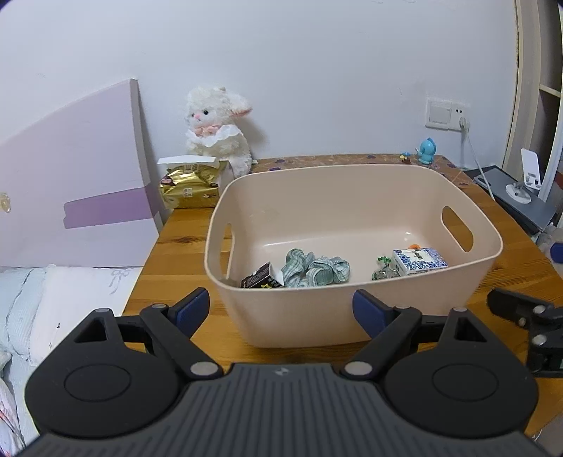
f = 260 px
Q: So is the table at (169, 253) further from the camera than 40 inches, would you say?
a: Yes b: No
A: b: No
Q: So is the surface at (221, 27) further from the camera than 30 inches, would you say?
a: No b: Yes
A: a: No
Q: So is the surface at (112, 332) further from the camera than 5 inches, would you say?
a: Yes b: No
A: b: No
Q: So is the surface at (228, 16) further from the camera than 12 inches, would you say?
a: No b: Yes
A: b: Yes
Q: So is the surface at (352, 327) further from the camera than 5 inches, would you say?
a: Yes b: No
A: a: Yes
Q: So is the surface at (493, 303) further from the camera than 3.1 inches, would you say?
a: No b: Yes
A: b: Yes
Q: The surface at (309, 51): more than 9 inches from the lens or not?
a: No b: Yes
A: b: Yes
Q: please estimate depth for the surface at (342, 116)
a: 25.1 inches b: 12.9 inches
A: a: 25.1 inches
